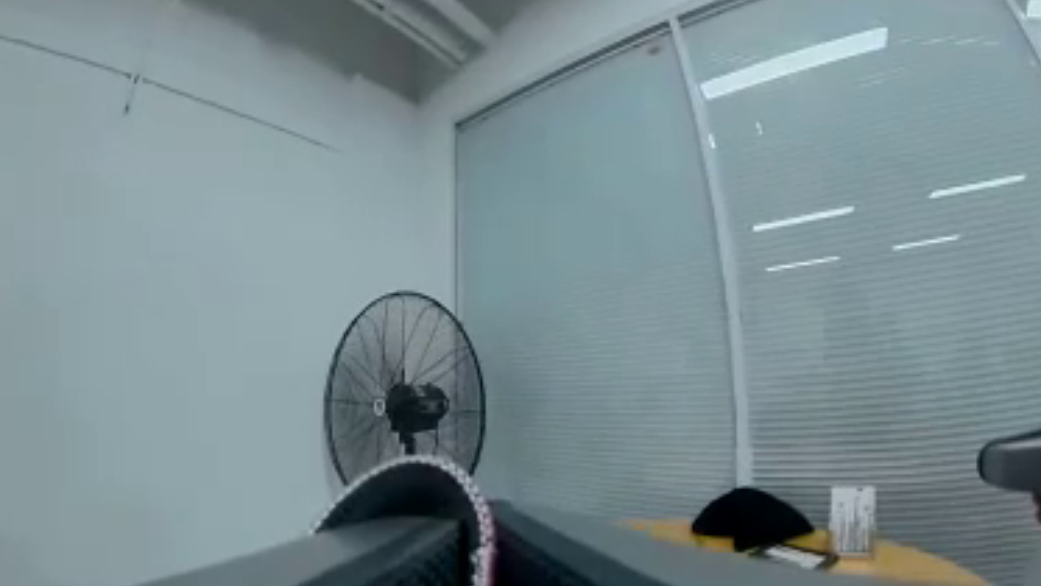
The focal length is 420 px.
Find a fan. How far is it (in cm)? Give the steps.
Position in the image: (406, 383)
Endpoints: (328, 391), (481, 377)
Span in pixels = √((481 − 328)² + (391 − 377)²) = 154 px
Actual span ≈ 51.8 cm
Depth = focal length × actual span / span in pixels = 420 × 51.8 / 154 = 141.3 cm
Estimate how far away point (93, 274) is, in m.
0.991
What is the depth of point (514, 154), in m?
1.630
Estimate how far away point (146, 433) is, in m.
1.043
